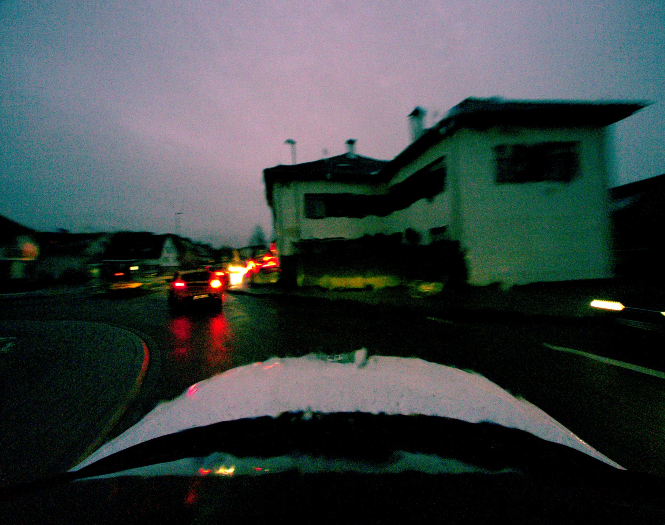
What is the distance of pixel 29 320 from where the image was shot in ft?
25.5

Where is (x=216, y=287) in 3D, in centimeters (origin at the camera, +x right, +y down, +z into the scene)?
(-460, 98, 946)

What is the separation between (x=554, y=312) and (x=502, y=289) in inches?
197

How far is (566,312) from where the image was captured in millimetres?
6270

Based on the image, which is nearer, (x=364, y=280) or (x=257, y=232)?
(x=364, y=280)

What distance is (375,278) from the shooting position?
12.0m

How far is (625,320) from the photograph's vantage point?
4.14 m

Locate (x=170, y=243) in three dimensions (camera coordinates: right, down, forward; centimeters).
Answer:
(-4048, -422, 6044)

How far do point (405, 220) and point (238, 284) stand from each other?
14.9 meters

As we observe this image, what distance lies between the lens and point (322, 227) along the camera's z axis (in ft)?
58.3

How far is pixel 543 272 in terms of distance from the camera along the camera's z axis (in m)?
11.3

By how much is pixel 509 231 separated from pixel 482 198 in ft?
6.24

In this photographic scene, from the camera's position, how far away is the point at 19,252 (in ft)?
93.3

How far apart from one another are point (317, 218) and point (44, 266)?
4666 centimetres

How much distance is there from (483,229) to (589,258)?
515cm

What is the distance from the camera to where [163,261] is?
5704cm

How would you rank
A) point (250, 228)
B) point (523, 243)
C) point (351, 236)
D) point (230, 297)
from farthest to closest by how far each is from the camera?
point (250, 228) > point (351, 236) > point (523, 243) > point (230, 297)

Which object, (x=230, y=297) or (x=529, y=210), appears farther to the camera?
(x=529, y=210)

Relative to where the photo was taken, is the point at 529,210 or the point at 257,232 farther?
the point at 257,232

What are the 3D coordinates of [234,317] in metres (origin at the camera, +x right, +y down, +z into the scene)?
(-3.14, 1.71, 7.64)

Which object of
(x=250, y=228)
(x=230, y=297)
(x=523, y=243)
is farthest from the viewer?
(x=250, y=228)

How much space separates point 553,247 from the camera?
37.0ft

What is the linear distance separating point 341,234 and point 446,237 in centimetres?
776
